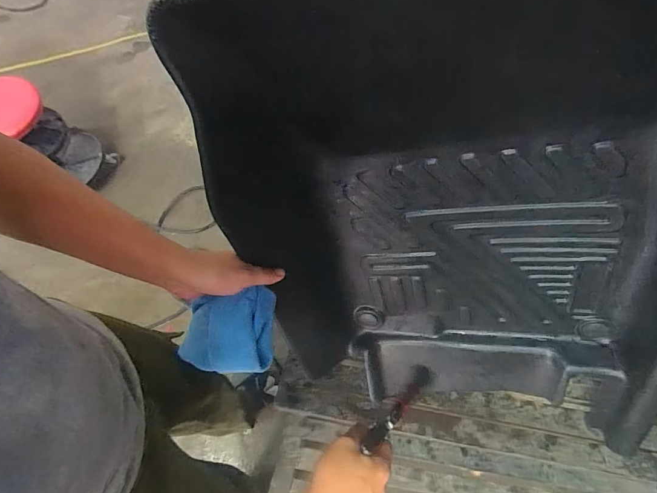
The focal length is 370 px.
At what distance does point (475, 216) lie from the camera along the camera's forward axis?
0.52 m

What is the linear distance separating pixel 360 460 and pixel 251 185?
1.320 feet

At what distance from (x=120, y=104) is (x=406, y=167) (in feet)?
6.23

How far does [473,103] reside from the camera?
37.7 centimetres

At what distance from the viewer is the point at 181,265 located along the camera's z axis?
16.85 inches

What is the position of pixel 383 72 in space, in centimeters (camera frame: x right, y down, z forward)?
(5.2, -16.3, 34.0)

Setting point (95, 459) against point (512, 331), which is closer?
point (95, 459)

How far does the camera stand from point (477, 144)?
0.44 m

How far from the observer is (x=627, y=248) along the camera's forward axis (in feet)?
1.57

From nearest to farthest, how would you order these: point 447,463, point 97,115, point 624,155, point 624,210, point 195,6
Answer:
point 195,6, point 624,155, point 624,210, point 447,463, point 97,115

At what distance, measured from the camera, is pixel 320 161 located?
515 millimetres

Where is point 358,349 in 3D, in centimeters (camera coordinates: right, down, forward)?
(6.6, 22.2, 77.9)

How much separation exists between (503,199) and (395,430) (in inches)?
20.39

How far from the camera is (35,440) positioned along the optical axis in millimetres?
263

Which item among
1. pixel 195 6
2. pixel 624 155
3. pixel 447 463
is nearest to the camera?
pixel 195 6

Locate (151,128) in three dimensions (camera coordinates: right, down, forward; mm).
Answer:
(-824, -554, 1800)

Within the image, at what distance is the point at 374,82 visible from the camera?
358 millimetres

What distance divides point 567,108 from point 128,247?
0.49m

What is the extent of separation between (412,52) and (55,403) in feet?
1.30

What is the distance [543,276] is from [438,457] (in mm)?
650

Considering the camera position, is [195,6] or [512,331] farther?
[512,331]

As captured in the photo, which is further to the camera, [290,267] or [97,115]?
[97,115]

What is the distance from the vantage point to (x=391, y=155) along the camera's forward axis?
0.48 metres
